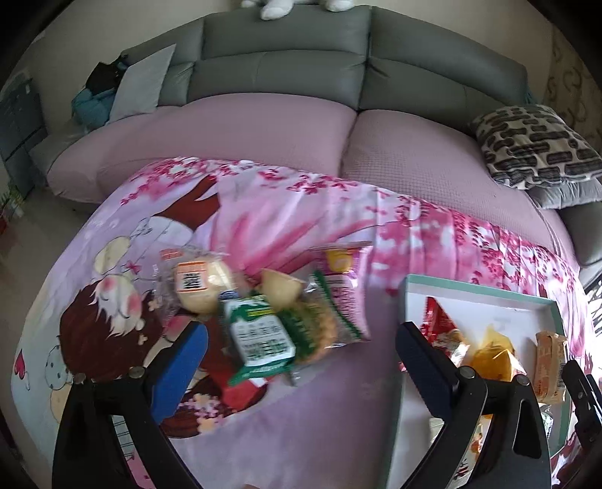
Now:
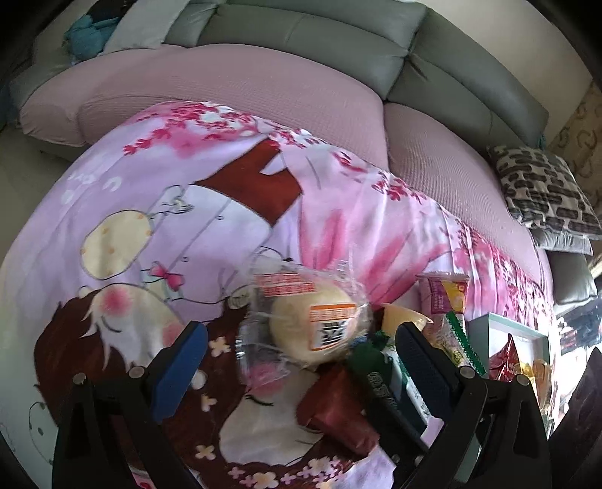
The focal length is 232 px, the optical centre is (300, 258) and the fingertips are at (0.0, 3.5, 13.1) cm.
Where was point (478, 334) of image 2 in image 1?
[399, 300]
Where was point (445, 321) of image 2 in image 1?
[312, 280]
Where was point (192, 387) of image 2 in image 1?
[135, 329]
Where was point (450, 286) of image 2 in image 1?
[336, 252]
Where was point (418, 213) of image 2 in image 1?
[338, 199]
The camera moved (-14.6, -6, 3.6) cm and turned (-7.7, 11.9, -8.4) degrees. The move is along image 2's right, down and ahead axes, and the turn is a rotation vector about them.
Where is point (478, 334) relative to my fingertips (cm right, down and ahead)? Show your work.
In image 1: (399, 300)
Lens distortion: too large to triangulate
Depth ~ 18.5 cm
Right of the camera ~ 19.3 cm
Down from the camera ~ 8.2 cm
From the fingertips = (right, down, depth) - fingertips = (19.3, 8.2, 18.5) - (0.0, 3.5, 13.1) = (19.3, 4.7, 5.4) cm
If I closed now, would that point be between the fingertips? no
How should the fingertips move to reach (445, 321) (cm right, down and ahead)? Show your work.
In image 1: (312, 280)
Lens distortion: too large to triangulate
Depth ~ 15.3 cm
Right of the camera ~ 11.5 cm
Down from the camera ~ 5.0 cm
From the fingertips = (right, down, depth) - fingertips = (11.5, 5.0, 15.3) - (0.0, 3.5, 13.1) = (11.5, 1.5, 2.2) cm
If I closed now, would that point be between the fingertips? no
